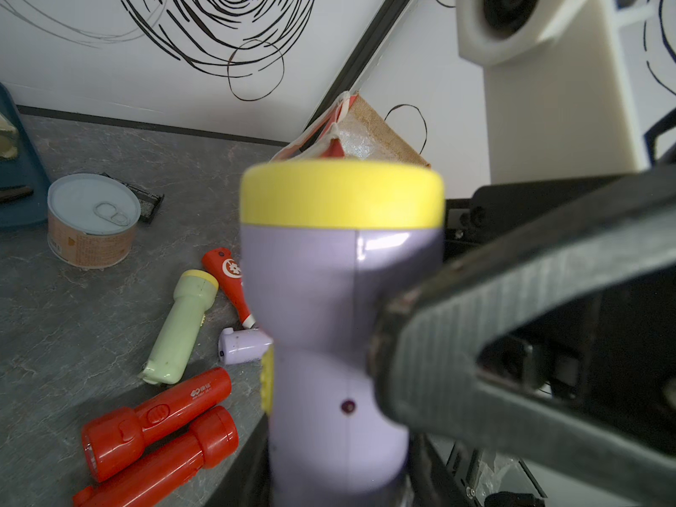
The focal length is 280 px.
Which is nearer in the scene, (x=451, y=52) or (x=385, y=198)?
(x=385, y=198)

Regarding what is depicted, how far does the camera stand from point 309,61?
60.9 cm

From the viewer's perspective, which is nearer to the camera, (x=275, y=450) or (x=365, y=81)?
(x=275, y=450)

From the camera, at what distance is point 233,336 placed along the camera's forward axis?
33.9 cm

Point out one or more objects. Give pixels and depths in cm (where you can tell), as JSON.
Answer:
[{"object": "lilac flashlight", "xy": [331, 307]}, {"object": "short tin", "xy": [94, 219], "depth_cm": 28.8}]

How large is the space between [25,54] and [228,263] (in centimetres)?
34.4

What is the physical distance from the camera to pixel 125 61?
1.382 ft

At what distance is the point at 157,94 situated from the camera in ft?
1.581

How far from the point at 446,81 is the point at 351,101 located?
0.251 m

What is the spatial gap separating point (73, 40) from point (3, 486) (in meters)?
0.464

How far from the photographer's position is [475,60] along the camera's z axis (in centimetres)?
10.3

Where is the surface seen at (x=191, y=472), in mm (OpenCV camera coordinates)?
(-131, 183, 251)

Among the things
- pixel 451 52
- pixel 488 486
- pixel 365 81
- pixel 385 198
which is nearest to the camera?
pixel 385 198

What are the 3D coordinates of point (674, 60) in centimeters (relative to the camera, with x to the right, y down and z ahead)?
(48.0, -25.9, 40.8)

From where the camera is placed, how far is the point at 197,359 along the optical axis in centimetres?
33.2

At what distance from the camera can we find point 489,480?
0.514m

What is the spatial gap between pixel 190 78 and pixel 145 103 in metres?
0.085

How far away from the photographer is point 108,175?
388 mm
